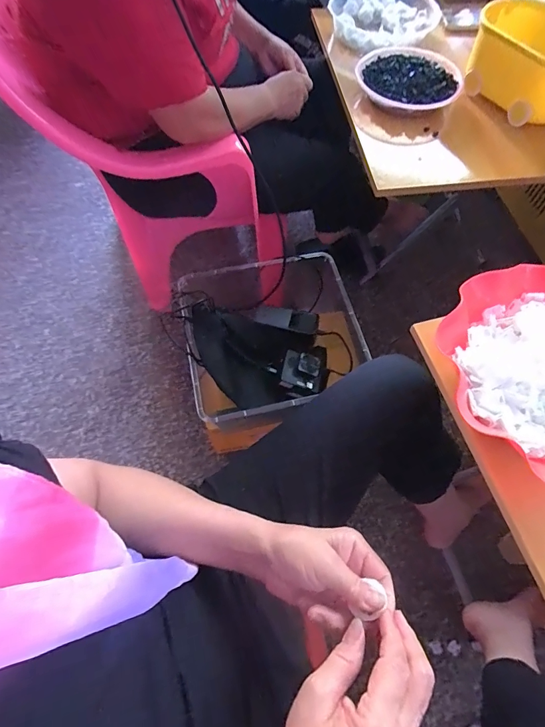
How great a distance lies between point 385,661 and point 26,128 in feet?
5.611

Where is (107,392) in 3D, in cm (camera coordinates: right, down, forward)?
(-42.4, 7.4, 100.2)

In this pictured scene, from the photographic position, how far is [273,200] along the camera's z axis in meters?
0.933

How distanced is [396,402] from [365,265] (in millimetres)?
878

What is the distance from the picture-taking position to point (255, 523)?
0.363 metres

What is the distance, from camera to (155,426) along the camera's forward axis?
96.1 cm

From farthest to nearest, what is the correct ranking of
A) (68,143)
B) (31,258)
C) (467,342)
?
(31,258), (68,143), (467,342)

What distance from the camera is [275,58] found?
830mm

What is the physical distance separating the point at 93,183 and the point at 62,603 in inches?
56.31

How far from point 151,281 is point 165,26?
72.3cm

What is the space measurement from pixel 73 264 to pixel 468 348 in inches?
44.86

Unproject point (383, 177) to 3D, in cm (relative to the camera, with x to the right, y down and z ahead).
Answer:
(22.7, -37.9, 77.5)

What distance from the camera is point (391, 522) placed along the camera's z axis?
84.6 centimetres

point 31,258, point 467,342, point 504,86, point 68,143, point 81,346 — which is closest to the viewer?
point 467,342

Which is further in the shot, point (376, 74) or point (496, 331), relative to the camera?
point (376, 74)

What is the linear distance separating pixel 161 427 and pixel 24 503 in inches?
29.27

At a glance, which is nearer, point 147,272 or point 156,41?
point 156,41

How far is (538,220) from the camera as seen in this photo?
1.019m

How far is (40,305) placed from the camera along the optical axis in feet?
3.639

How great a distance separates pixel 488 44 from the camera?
67.0 cm

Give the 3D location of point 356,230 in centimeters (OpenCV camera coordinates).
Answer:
(25.3, -40.0, 114.7)

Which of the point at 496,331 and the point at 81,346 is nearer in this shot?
the point at 496,331

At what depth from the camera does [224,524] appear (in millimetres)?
366
